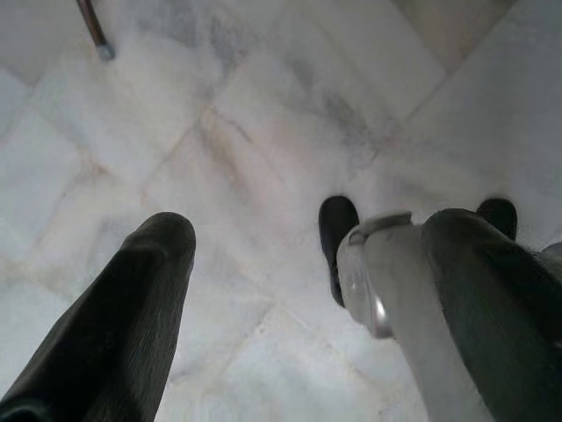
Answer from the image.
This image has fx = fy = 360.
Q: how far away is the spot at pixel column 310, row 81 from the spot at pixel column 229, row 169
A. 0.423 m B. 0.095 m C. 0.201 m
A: C.
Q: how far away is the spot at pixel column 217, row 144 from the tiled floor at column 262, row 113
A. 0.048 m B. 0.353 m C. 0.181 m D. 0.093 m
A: D.
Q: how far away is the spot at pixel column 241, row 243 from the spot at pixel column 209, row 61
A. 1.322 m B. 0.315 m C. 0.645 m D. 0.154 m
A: B.
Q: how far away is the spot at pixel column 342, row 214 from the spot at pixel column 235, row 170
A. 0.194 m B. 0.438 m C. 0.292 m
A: A.
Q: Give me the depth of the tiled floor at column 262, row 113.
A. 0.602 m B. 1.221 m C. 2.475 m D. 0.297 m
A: A.
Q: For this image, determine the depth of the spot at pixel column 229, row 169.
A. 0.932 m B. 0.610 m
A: B.
